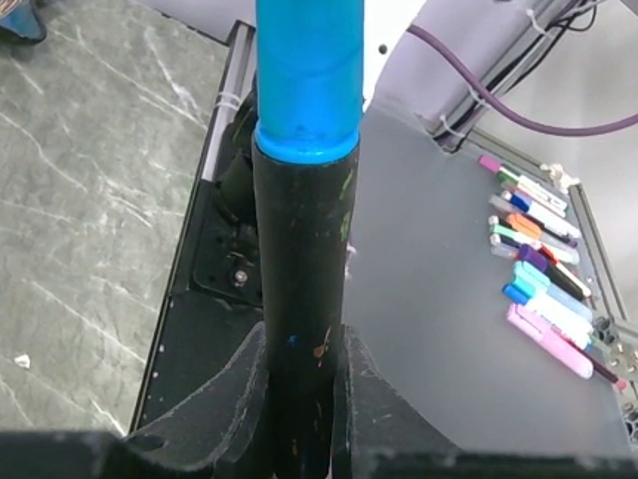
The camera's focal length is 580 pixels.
**the depth at the surface at (464, 218), in meters?**
About 0.686 m

**What's the range from the camera to the surface at (200, 247), in meters?**
About 0.464 m

**For this image, determine the depth of the surface at (74, 234). Report lengths in meters.**
About 0.426 m

**What is the depth value of the surface at (418, 42), in meters?**
About 0.712 m

**Where along the depth axis is the surface at (86, 169), counting from the camera, in meters?**
About 0.467 m

**Say which is nearer to the lens: the surface at (316, 74) or the surface at (435, 380).**
The surface at (316, 74)

**Let me check the distance from the surface at (316, 74) to the surface at (74, 234). Report lengths in meters.**
About 0.392 m

**I need the actual distance from the surface at (435, 380) to the surface at (464, 218), not the on-screen one. Report lengths in meters.**
About 0.244 m

